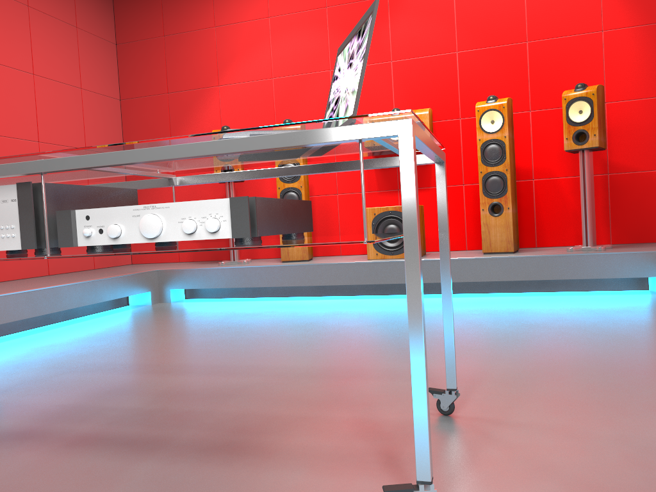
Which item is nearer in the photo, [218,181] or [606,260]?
[218,181]

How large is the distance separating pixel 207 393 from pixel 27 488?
0.67 meters

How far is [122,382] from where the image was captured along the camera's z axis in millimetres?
2002

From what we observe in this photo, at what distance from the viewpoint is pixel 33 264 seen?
4136 millimetres

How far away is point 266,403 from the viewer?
1662mm

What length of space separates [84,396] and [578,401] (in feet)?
4.93

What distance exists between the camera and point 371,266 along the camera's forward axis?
12.3ft

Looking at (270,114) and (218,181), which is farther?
(270,114)

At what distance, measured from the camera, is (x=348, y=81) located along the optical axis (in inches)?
51.4

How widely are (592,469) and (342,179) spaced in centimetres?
363

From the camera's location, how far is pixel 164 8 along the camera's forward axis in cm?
498

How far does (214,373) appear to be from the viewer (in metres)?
2.05

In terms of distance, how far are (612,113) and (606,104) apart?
0.07 metres

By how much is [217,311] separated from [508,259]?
6.07 feet

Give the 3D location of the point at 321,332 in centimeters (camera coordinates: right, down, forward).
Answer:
(-3, 41, 270)

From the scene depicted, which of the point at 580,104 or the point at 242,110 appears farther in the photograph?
the point at 242,110

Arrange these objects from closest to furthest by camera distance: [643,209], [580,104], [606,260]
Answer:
[606,260] → [580,104] → [643,209]

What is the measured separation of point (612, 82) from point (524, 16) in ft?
2.57

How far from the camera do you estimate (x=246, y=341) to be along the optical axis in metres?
2.59

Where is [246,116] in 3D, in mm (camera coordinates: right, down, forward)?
(-686, -1098, 4809)

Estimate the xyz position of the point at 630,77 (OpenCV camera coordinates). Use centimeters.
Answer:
(210, -117, 394)

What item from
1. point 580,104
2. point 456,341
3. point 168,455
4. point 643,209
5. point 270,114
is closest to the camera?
point 168,455

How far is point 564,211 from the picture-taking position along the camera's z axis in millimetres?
4113
